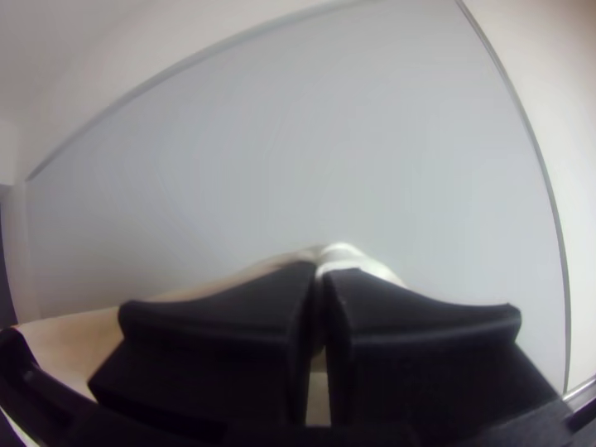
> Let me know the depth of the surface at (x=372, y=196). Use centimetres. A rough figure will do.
56
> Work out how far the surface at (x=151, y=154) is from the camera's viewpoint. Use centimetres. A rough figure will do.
67
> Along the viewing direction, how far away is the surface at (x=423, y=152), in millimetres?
545
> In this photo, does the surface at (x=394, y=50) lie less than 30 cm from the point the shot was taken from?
No.
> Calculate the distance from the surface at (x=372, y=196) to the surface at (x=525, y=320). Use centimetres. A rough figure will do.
50
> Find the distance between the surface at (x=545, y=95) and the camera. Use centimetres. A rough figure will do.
47
